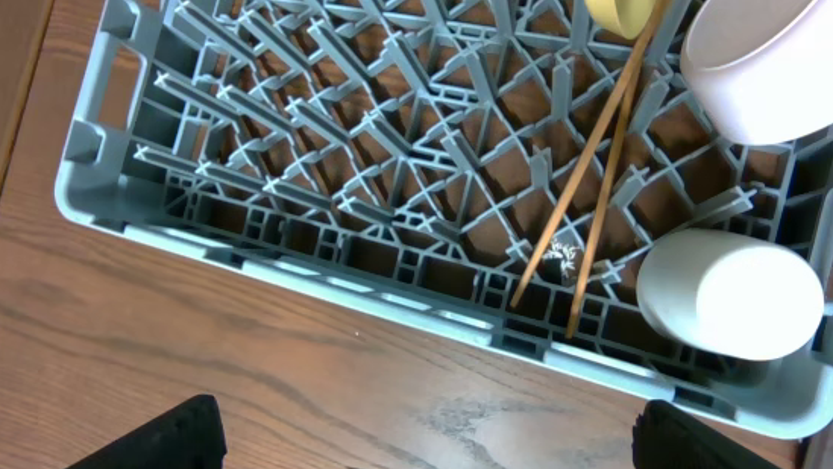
**How far ahead of the fingertips is the white bowl near (798, 38), measured along the gripper's pointing direction (inches)? Roughly is fine.**
7 in.

**What translation, sideways and vertical only, points the jaws at the white bowl near (798, 38) (inches)? Roughly is fine.**
Right: 7 in, up: 2 in.

